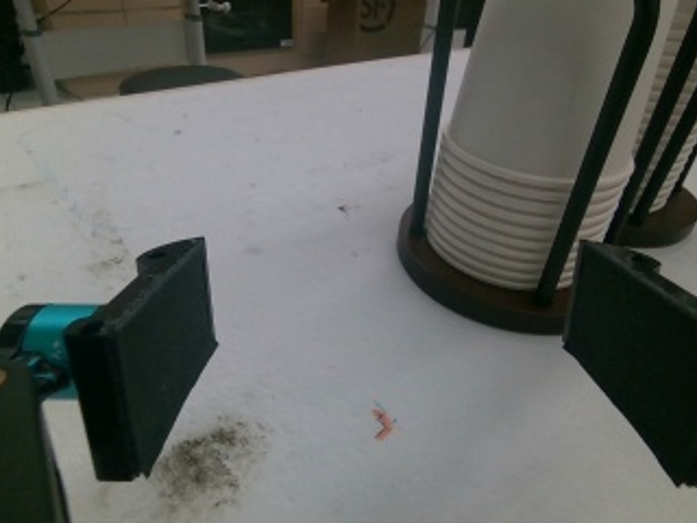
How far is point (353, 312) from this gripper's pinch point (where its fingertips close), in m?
0.083

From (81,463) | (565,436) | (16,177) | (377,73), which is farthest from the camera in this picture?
(377,73)

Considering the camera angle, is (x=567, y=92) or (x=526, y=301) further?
(x=526, y=301)

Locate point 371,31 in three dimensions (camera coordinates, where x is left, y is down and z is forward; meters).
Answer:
(-0.112, -1.131, 2.318)

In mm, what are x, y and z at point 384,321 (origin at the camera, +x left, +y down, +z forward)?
(-14, 24, 192)

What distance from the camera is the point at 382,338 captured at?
183 mm

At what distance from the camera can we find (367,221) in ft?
0.839

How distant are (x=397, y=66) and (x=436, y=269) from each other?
1.401 feet

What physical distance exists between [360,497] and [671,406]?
8.6cm

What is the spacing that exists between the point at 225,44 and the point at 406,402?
2552 millimetres

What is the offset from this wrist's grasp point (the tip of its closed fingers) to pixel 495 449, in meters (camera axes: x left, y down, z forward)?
(-0.037, 0.051, 0.033)

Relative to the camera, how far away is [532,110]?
16.3 centimetres

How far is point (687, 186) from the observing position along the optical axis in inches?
12.91

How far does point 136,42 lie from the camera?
6.252 feet

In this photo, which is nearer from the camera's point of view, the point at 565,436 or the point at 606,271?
the point at 606,271

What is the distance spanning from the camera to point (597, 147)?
149 millimetres

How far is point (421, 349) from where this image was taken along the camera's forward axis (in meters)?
0.180

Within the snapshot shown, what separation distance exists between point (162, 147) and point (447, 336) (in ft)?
0.772

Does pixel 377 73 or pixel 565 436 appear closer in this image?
pixel 565 436

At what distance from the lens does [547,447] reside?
14.9 centimetres

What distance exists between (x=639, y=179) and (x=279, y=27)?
2.591 meters

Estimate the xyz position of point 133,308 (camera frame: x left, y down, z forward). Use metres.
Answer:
(0.033, 0.007, 0.072)

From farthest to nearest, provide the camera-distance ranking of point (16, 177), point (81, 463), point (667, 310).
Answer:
point (16, 177), point (81, 463), point (667, 310)

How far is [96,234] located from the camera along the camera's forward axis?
22.7cm

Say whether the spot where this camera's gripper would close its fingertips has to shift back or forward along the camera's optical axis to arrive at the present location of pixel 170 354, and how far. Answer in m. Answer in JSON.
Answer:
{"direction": "back", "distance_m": 0.032}

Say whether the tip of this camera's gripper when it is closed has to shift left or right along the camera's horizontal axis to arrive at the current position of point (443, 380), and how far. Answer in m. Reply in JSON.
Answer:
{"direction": "right", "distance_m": 0.025}

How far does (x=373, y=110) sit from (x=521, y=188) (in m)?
0.269
